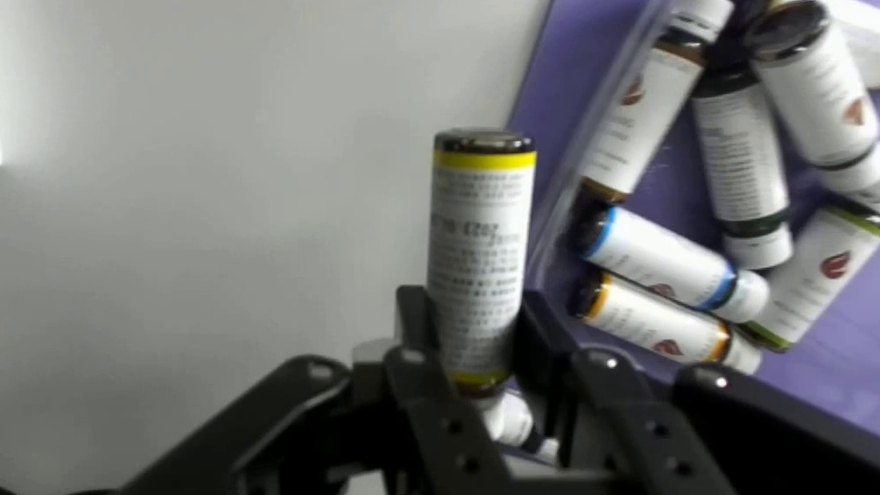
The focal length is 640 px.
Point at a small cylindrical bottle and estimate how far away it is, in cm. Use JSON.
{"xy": [482, 240], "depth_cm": 14.9}
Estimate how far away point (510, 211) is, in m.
0.148
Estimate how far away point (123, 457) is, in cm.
32.3
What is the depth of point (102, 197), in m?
0.279
